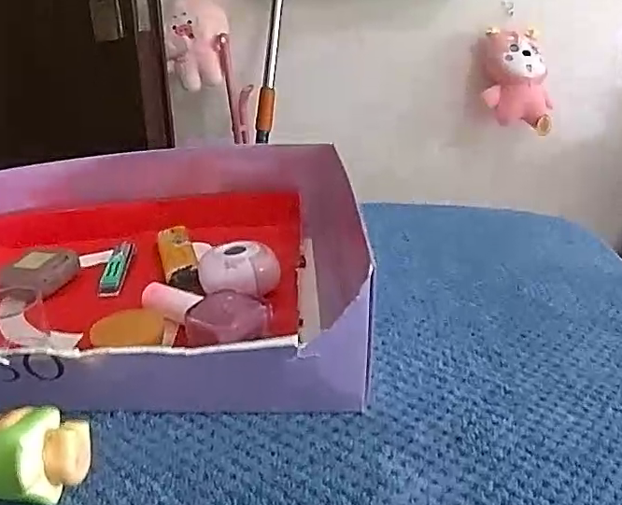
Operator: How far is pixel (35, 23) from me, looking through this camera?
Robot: Roughly 96.8 cm
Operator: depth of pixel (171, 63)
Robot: Roughly 120.4 cm
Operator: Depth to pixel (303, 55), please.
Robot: Roughly 128.2 cm
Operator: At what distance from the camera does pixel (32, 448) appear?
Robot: Roughly 17.4 cm
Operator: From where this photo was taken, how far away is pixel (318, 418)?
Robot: Roughly 23.8 cm
